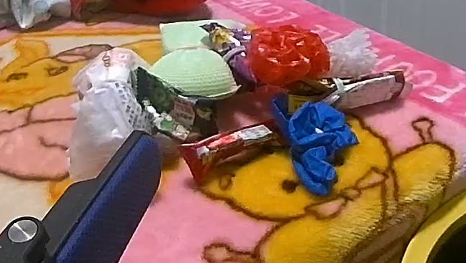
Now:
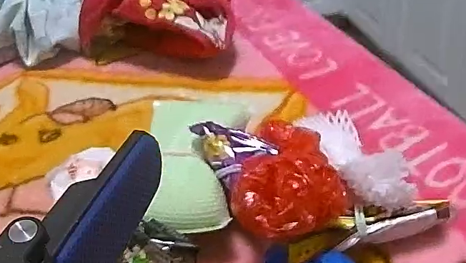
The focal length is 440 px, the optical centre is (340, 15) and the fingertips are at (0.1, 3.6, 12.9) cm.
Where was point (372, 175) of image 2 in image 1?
[345, 46]
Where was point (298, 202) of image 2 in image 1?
[297, 50]
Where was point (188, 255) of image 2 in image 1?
[209, 108]
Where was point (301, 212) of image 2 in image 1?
[299, 56]
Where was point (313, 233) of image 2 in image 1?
[305, 89]
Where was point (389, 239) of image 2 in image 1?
[360, 103]
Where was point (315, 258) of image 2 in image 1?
[309, 104]
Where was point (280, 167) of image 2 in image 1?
[281, 30]
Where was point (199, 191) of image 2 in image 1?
[212, 68]
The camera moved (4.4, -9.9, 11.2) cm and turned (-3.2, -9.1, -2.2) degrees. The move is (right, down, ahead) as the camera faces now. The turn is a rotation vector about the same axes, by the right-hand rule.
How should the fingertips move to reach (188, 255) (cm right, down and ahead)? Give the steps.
In image 1: (209, 108)
Lens distortion: too large to triangulate
Depth ≈ 23.4 cm
Right of the camera ≈ -9.5 cm
Down from the camera ≈ 15.0 cm
From the fingertips = (right, down, depth) − fingertips = (-9.5, 15.0, 23.4) − (0.1, 3.6, 12.9) = (-9.6, 11.4, 10.5) cm
Is that point where the fingertips would close? no
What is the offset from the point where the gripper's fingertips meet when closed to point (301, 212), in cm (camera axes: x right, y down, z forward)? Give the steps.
In image 1: (299, 56)
Lens distortion: too large to triangulate
Depth ≈ 23.2 cm
Right of the camera ≈ -2.2 cm
Down from the camera ≈ 11.2 cm
From the fingertips = (right, down, depth) − fingertips = (-2.2, 11.2, 23.2) − (0.1, 3.6, 12.9) = (-2.3, 7.6, 10.3) cm
Is that point where the fingertips would close? no
